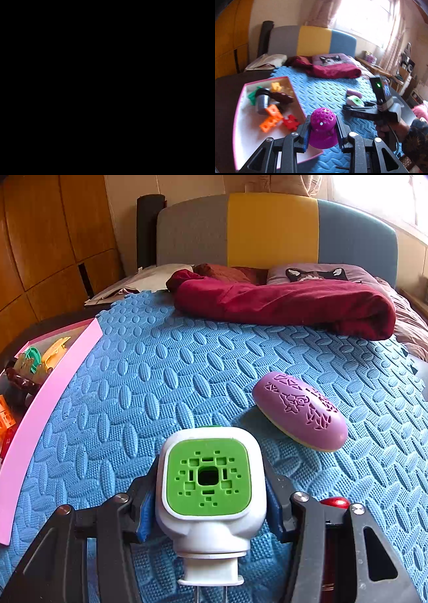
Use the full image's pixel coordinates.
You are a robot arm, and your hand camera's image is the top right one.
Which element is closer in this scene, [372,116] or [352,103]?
[372,116]

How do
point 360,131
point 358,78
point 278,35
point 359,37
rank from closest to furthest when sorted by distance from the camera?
point 360,131 → point 358,78 → point 278,35 → point 359,37

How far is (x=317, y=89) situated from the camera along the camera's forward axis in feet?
1.109

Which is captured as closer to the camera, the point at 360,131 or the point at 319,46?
the point at 360,131

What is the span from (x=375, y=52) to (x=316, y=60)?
131.5 cm

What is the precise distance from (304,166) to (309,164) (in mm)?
12

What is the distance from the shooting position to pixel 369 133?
0.662ft

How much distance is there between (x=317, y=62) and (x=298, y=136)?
0.808 meters

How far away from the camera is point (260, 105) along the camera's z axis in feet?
0.562

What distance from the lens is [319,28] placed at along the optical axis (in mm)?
873

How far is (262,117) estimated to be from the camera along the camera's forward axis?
18.2 cm

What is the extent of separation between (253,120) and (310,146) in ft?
0.540

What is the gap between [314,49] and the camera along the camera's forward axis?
0.941 m

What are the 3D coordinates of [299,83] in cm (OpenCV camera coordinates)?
(-9.1, -1.1, 35.1)

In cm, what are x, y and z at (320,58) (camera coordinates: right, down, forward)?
(-1.5, -28.6, 85.9)

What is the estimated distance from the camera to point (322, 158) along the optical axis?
0.133 meters

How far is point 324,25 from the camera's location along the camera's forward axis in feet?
2.957
